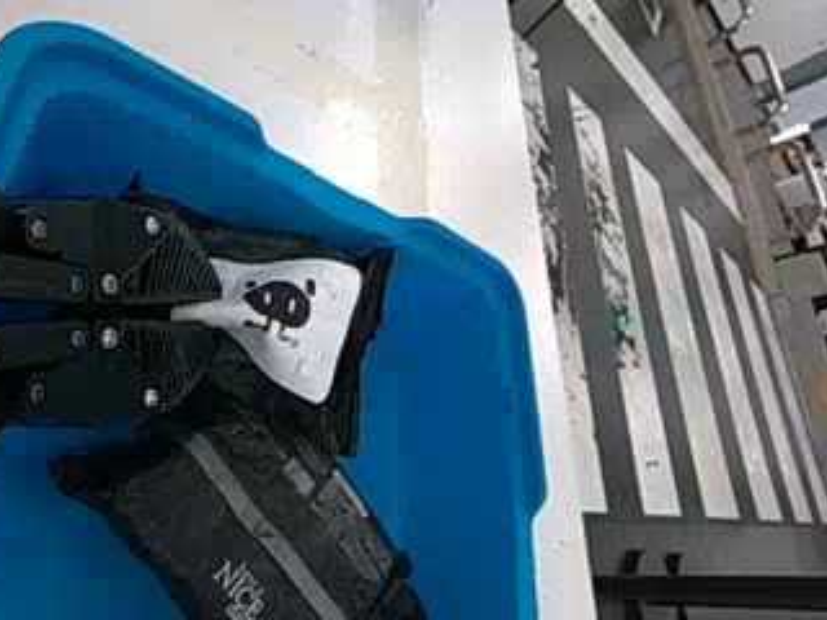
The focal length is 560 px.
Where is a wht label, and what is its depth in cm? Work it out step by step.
Pixel: (282, 311)
Edge pixels: (248, 356), (309, 259)
Apparent span = √((309 − 248)² + (356 − 259)²) = 115 px
Actual span ≈ 4.0 cm
Distance = focal length × actual span ÷ apparent span = 560 × 4.0 ÷ 115 = 19.5 cm
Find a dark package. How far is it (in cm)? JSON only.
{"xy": [233, 507], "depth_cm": 19.5}
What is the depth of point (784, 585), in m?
1.159
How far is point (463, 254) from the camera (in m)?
0.275
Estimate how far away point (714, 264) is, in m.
4.405
